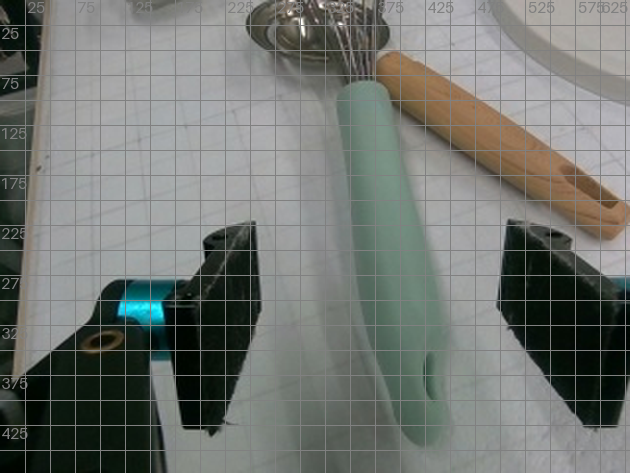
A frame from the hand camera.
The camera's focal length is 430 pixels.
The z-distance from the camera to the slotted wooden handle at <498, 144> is 15.8 cm.
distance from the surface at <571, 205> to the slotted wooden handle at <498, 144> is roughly 3.4 cm
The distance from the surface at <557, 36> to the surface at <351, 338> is 17.3 cm.
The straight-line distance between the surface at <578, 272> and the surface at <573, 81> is 16.3 cm.
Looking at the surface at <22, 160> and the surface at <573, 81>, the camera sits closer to the surface at <573, 81>.
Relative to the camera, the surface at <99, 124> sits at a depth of 22.3 cm.
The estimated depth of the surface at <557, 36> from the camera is 19.6 cm.
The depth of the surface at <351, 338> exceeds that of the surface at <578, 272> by 7.5 cm.
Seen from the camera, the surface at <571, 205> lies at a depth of 14.5 cm.
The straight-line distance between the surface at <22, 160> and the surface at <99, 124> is 14.5 cm.
